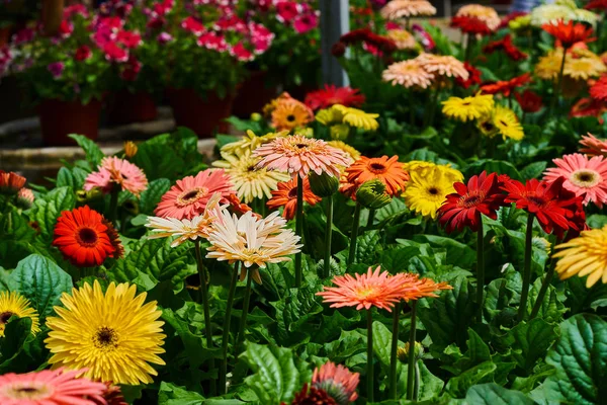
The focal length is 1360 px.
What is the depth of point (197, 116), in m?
5.406
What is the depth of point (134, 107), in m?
5.977
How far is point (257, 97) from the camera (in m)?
6.098
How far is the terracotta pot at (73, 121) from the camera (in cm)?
533.2
